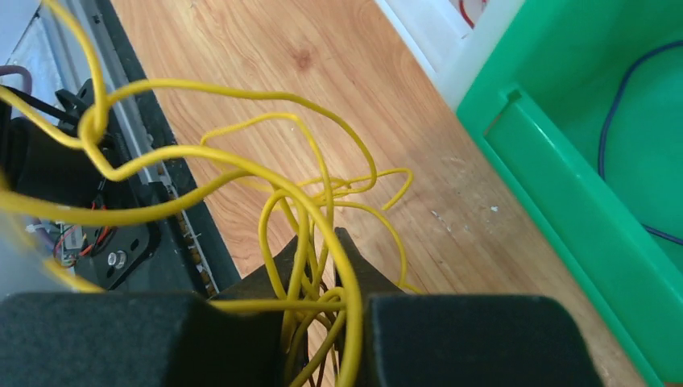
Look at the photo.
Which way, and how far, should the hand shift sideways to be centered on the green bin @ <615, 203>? 3.3 inches right
